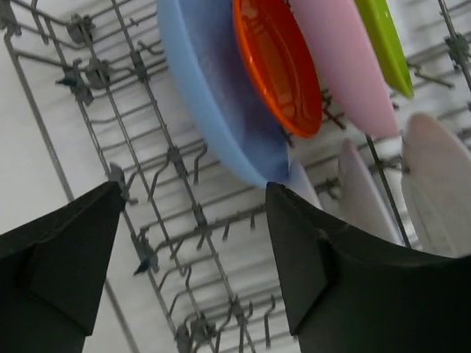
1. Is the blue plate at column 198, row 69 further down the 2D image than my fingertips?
No.
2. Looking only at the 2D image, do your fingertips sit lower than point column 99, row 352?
No.
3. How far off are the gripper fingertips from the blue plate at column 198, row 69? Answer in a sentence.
The gap between the jaw tips and the blue plate at column 198, row 69 is about 7.8cm.
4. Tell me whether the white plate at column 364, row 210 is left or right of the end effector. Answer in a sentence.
Relative to the gripper, the white plate at column 364, row 210 is on the right.
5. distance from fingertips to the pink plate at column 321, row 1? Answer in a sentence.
Measured at the fingertips, my distance to the pink plate at column 321, row 1 is 13.5cm.
